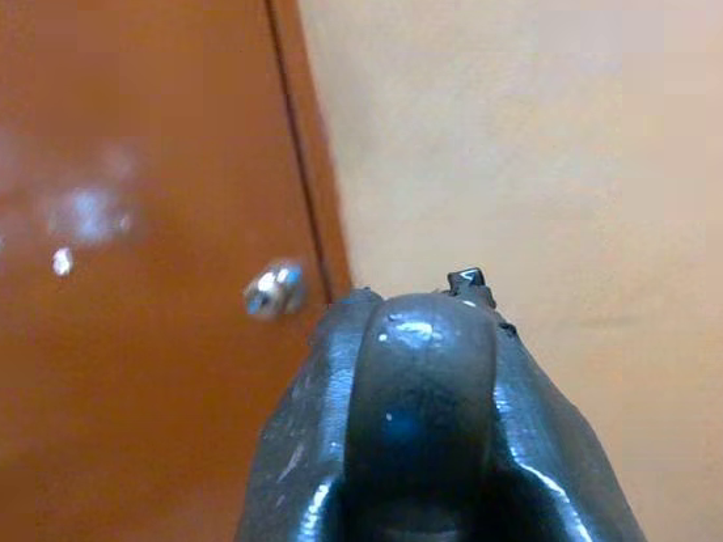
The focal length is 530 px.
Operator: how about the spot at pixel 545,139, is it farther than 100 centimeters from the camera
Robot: No.
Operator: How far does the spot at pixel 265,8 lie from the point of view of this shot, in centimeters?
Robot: Approximately 53.9 centimeters.
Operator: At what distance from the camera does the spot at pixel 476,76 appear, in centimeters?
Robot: Approximately 49.1 centimeters.
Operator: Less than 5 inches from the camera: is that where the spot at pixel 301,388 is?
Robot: Yes.
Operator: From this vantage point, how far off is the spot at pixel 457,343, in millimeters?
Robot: Approximately 61 millimeters.
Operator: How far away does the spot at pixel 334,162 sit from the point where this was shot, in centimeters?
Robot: Approximately 58.9 centimeters.
